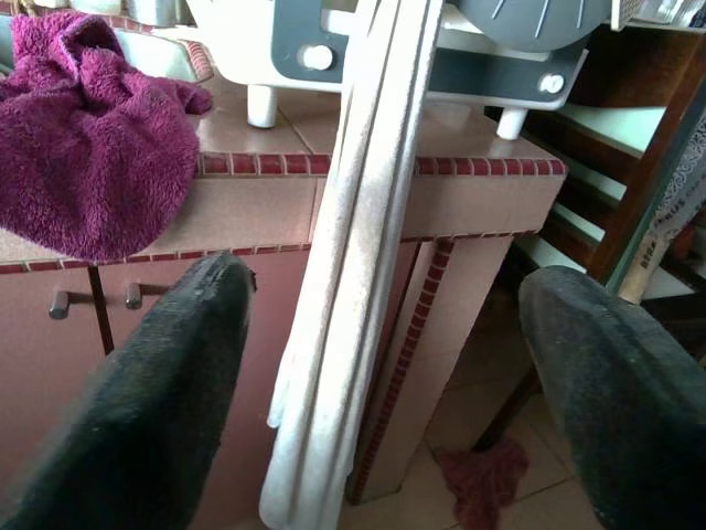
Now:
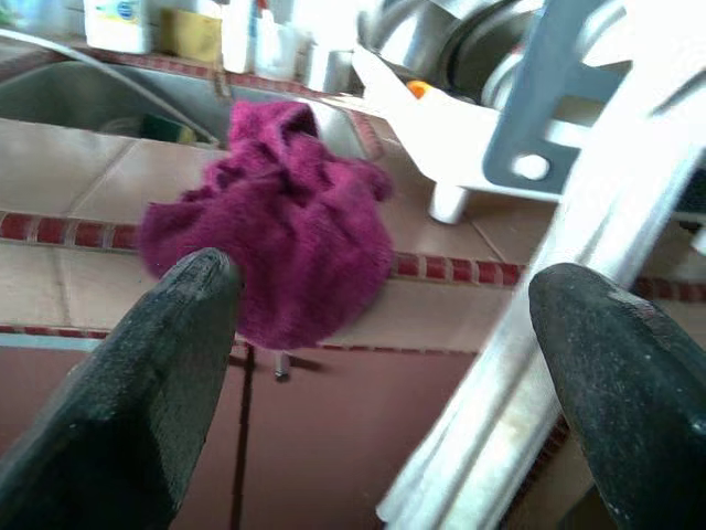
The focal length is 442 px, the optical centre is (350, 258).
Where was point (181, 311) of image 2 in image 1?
on the gripper
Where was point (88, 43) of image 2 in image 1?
out of view
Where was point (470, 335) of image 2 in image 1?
[296, 229]
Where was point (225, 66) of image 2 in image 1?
[35, 1]
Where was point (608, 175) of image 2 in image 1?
[369, 50]
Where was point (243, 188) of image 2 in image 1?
[21, 100]
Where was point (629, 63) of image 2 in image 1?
out of view
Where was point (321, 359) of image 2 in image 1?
[168, 281]
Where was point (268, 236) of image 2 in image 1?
[56, 145]
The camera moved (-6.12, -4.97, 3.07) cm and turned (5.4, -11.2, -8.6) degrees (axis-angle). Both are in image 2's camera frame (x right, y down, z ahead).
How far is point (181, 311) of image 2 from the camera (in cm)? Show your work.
Same point in image 1: it moves with the camera, so can't triangulate
Depth ≈ 7.0 cm
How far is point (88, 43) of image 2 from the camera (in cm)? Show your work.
Same point in image 1: out of view, so can't triangulate
Depth ≈ 62.8 cm
